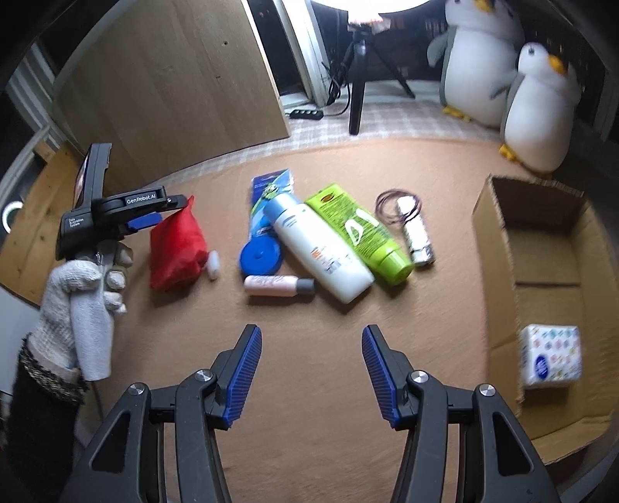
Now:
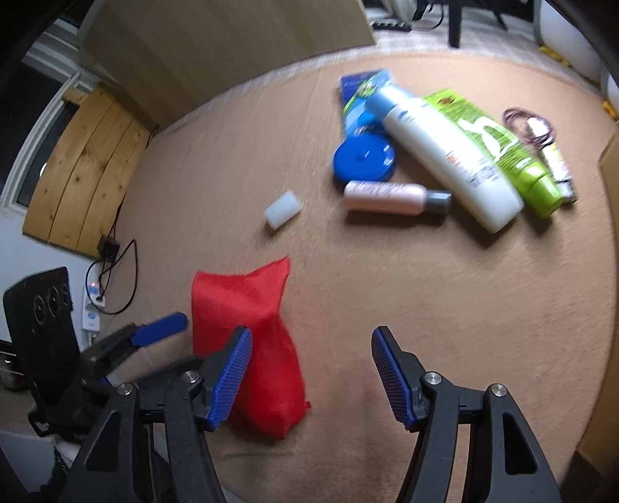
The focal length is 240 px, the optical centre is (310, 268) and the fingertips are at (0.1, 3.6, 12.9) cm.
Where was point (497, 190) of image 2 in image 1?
[348, 273]
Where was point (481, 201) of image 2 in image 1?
[335, 283]
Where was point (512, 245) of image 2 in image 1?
[366, 309]
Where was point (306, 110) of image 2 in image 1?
[228, 207]
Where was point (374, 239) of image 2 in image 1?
[265, 315]
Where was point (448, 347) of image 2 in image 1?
[320, 384]
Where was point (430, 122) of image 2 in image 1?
[306, 223]
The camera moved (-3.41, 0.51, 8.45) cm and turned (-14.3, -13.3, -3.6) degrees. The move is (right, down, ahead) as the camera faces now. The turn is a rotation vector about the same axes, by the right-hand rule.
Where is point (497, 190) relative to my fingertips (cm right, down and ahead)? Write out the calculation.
Match in image 1: (348, 273)
Lens distortion: too large to triangulate
Depth by eye ~ 11.1 cm
Right of the camera ~ 11.8 cm
Down from the camera ~ -4.9 cm
From the fingertips = (right, down, depth) - fingertips = (11.8, -4.9, 11.1) - (0.1, 3.6, 12.9) = (11.7, -8.5, -1.8) cm
Between the fingers? no
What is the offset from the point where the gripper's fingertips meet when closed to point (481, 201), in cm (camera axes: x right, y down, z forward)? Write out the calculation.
Match in image 1: (335, 283)
Lens distortion: too large to triangulate
Depth by eye ~ 11.5 cm
Right of the camera ~ 10.5 cm
Down from the camera ~ -4.1 cm
From the fingertips = (right, down, depth) - fingertips = (10.5, -4.1, 11.5) - (0.1, 3.6, 12.9) = (10.4, -7.7, -1.4) cm
Between the fingers? no
